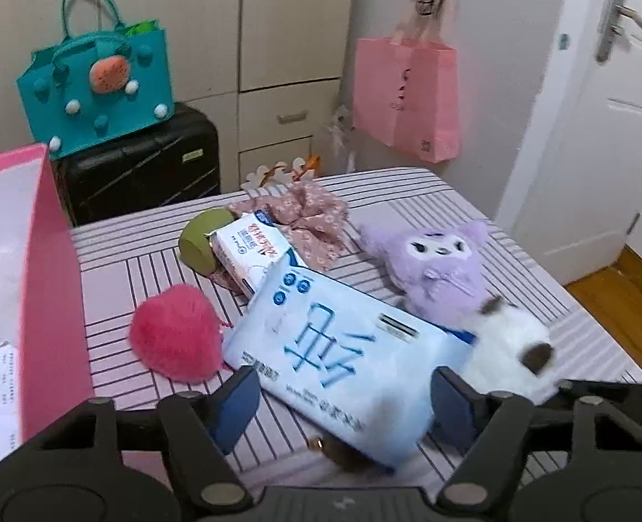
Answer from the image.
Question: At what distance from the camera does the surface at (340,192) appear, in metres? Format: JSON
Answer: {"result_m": 0.403}

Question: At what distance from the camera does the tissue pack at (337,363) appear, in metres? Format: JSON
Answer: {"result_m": 0.210}

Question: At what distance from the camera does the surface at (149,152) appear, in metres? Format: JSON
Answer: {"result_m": 0.740}

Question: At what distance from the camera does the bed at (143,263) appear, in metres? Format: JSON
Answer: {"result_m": 0.301}

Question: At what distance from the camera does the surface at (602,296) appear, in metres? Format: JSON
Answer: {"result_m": 1.270}

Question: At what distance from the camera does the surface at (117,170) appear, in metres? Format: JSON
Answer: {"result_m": 0.715}

